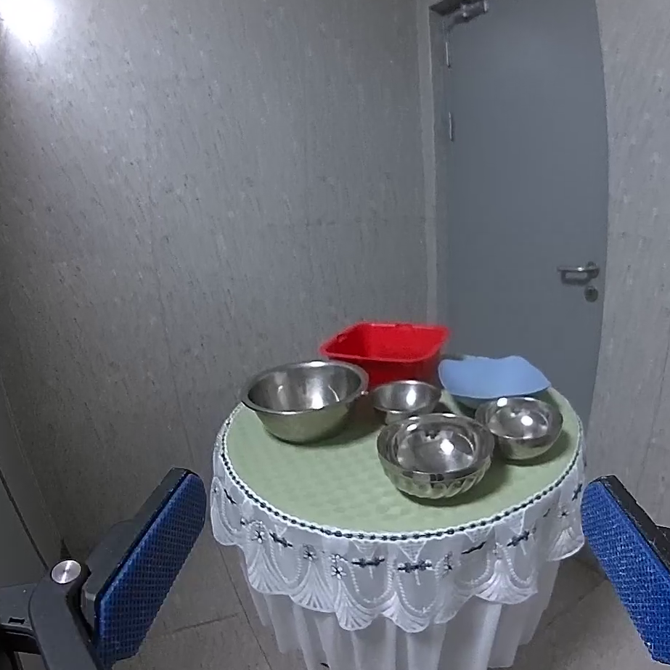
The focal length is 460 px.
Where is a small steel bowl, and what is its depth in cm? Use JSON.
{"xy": [404, 398], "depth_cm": 95.6}
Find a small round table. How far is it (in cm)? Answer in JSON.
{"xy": [316, 480], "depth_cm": 75.7}
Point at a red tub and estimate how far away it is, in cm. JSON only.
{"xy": [386, 343], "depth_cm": 134.1}
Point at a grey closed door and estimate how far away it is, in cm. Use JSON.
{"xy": [523, 189], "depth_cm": 183.2}
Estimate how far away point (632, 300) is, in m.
1.396
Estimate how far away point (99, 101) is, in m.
1.413
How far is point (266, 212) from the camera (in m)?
1.911
